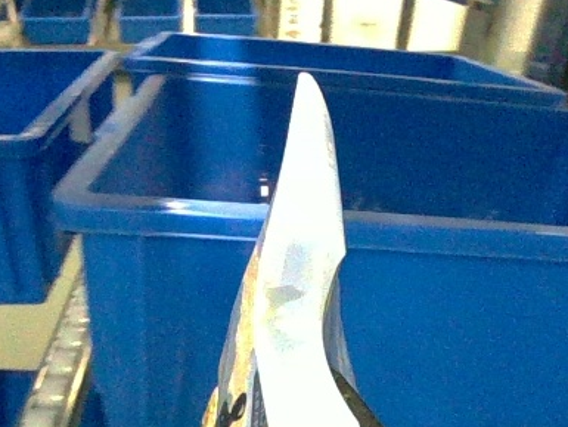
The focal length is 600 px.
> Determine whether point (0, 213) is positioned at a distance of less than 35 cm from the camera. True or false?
false
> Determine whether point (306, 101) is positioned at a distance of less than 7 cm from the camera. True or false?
false
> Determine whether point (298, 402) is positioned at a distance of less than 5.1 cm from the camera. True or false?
false
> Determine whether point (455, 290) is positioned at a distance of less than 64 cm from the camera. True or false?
true
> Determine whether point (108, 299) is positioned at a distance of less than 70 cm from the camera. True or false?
true
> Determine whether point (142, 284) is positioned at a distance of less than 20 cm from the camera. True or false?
false
